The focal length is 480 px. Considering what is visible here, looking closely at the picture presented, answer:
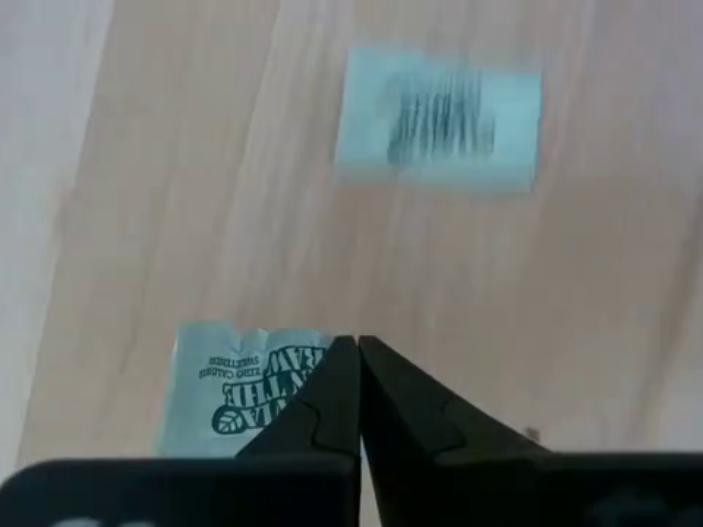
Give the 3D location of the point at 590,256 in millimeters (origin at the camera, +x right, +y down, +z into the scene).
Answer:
(73, -2, 153)

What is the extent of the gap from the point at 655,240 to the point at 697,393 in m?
0.05

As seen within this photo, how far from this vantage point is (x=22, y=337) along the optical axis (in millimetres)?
138

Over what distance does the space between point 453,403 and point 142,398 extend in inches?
4.29

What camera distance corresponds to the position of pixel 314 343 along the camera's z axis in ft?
0.48

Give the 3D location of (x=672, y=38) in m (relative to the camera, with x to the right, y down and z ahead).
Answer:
(0.095, -0.067, 0.150)

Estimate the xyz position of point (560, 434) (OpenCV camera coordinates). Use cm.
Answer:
(6.6, 5.5, 15.7)

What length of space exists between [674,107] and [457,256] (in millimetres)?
79

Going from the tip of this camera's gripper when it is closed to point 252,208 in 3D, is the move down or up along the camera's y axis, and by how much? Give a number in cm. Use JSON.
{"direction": "up", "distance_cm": 3.7}

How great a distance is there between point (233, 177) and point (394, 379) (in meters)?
0.09

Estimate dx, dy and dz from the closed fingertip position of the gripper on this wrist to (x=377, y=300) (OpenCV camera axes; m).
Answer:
(0.008, -0.009, 0.038)

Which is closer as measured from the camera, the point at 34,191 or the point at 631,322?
the point at 34,191

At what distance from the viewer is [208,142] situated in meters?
0.14

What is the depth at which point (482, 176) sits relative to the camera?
14.7cm

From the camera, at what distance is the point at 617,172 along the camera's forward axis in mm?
151

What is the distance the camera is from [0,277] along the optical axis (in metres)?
0.14

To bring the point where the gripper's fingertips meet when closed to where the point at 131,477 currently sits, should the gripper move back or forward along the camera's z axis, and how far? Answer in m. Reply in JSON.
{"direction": "back", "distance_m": 0.077}

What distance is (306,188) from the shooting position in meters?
0.14

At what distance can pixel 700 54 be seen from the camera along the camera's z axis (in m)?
0.15

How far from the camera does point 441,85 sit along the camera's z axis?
0.469 feet

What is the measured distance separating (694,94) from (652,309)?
0.07m

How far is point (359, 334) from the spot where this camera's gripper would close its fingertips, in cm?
3.8

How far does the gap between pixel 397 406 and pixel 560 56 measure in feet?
0.41
